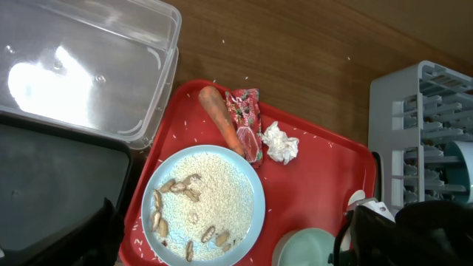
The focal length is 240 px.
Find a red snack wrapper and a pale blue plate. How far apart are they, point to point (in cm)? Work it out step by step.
Red snack wrapper: pixel (242, 98), depth ≈ 39.9 cm
Pale blue plate: pixel (237, 252), depth ≈ 36.6 cm
Difference in the image plane ≈ 24.0 cm
Depth difference = 39.9 − 36.6 = 3.3 cm
Straight-line distance = √(difference in the image plane² + depth difference²) = √(24.0² + 3.3²) = 24.2 cm
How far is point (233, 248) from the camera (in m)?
0.368
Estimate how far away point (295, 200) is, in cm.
41.7
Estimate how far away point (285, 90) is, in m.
0.454
